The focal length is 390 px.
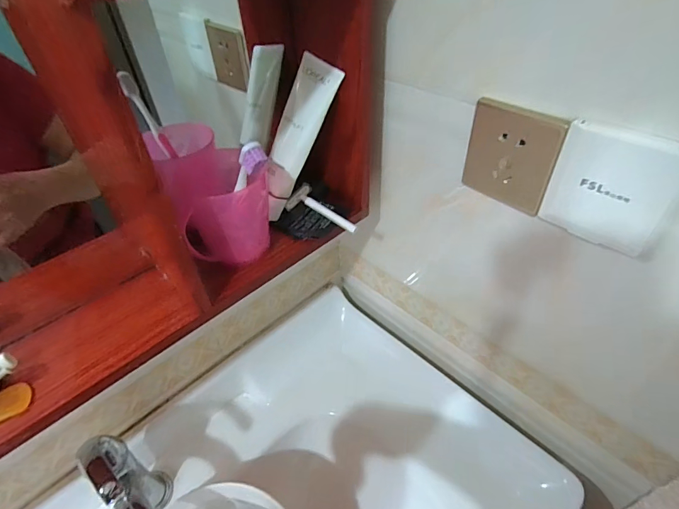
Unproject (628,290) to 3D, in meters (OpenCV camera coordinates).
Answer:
(0.263, 0.033, 0.357)

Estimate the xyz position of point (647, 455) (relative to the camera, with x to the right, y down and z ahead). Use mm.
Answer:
(343, 224, 439)

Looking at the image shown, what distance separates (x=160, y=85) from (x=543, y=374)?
0.900 metres

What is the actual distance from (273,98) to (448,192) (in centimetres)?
23.4

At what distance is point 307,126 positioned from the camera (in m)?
0.429

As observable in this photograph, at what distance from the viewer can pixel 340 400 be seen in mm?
675

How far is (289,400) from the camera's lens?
0.659 metres

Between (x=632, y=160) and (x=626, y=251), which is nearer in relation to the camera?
(x=632, y=160)

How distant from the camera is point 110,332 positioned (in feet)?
1.231

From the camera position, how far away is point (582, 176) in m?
0.324

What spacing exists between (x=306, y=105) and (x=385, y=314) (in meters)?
0.398

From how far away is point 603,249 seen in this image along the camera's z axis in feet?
1.133

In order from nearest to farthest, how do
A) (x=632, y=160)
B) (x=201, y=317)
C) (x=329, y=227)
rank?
1. (x=632, y=160)
2. (x=201, y=317)
3. (x=329, y=227)

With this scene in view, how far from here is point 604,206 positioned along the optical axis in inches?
12.73

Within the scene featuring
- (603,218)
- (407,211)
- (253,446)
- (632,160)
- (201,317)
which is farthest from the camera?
(253,446)

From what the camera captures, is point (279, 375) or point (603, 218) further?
point (279, 375)

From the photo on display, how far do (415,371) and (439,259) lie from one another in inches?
9.36

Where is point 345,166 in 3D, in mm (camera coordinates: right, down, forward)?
(7, -106, 476)

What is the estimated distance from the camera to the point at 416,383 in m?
0.660

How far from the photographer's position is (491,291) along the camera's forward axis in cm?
48.2

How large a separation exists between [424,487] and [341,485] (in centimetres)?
15.9

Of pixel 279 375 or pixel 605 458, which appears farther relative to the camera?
pixel 279 375

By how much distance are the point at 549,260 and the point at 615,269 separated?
5.8 cm
